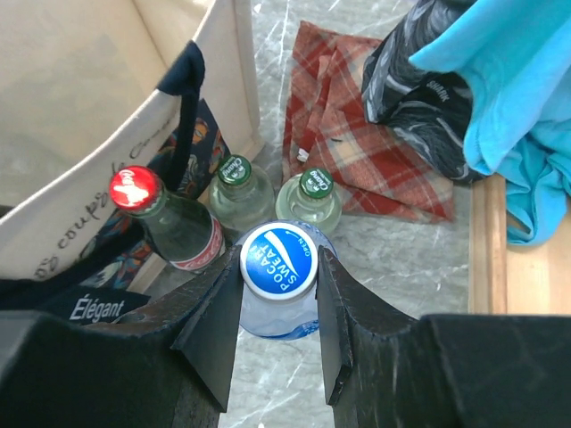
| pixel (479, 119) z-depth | 0.284 m |
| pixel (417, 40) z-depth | 0.288 m |
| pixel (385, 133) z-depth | 0.460 m |
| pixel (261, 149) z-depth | 0.468 m |
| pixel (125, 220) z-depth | 0.301 m |
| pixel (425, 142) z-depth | 0.377 m |
